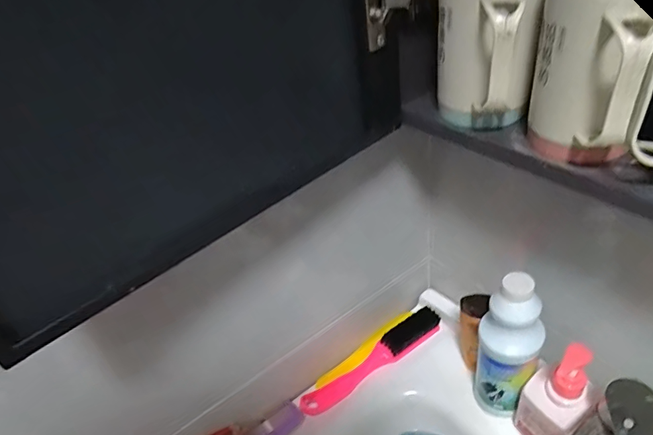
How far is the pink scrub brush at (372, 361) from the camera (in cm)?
61.3
